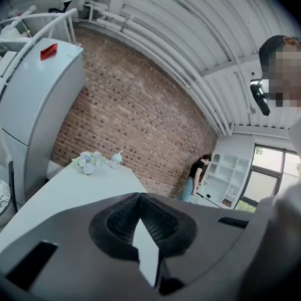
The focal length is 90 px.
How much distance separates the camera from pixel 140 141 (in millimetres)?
1342

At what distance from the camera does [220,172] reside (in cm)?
201.8

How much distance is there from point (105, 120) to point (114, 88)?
47.7 cm

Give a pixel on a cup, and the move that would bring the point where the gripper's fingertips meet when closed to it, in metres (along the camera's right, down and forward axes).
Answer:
(117, 159), offset (-0.312, 0.038, 0.704)

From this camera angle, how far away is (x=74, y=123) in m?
0.857

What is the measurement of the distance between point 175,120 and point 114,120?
1.086 metres

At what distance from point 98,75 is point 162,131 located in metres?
1.321

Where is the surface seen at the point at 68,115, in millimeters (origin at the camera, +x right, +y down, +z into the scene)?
(-1023, -444, 794)

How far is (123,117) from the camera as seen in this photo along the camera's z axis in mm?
1159

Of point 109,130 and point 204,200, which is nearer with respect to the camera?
point 109,130

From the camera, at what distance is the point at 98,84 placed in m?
0.895

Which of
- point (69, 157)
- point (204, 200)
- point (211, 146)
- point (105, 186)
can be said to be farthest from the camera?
point (211, 146)

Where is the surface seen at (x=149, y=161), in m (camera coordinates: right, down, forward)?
(-0.013, 0.182, 1.487)

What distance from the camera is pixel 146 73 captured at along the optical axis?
1.177 meters

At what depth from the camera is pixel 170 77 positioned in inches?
55.27

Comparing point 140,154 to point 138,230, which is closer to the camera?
point 138,230

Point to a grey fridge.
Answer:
(38,112)

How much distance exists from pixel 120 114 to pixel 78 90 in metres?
0.615

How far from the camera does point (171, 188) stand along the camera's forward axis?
1884 millimetres
